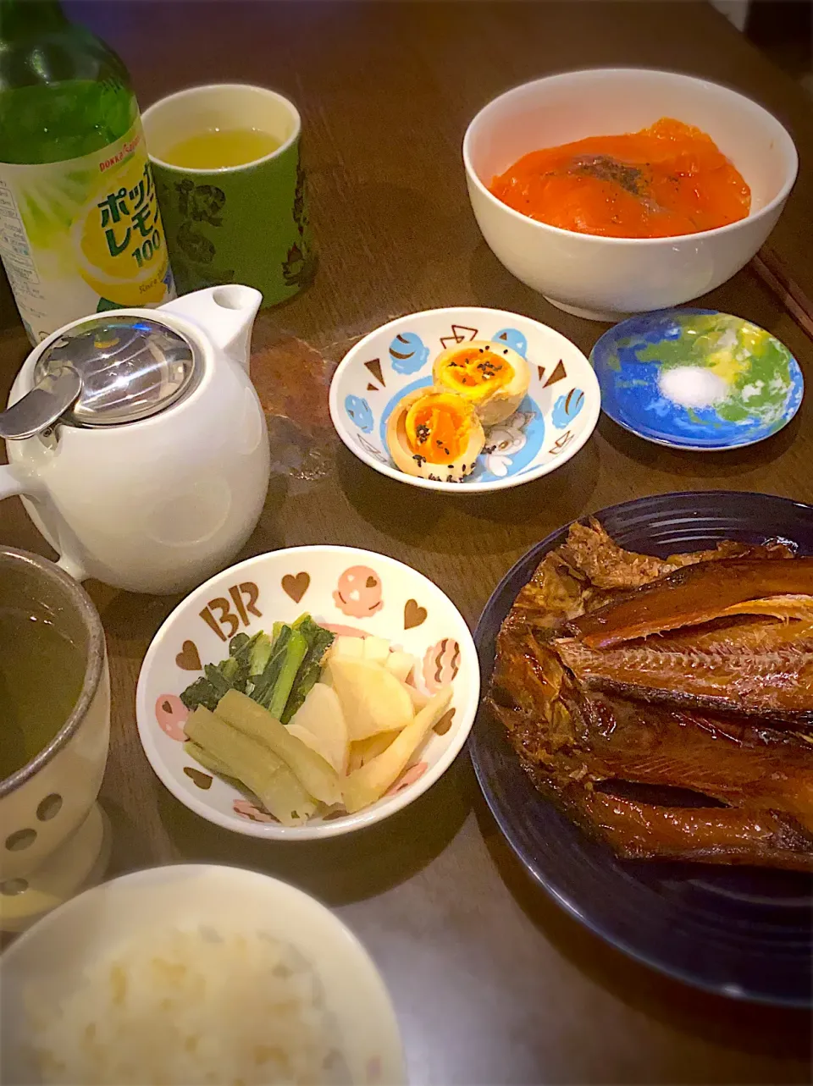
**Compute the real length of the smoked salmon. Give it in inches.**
around 5.0 inches

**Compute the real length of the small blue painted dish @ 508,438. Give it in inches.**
around 4.9 inches

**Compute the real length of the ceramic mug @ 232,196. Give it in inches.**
around 4.2 inches

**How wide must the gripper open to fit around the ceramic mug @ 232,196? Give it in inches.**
around 2.7 inches

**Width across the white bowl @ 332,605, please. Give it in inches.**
around 5.1 inches

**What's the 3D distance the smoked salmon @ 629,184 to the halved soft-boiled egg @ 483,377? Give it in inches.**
around 5.2 inches

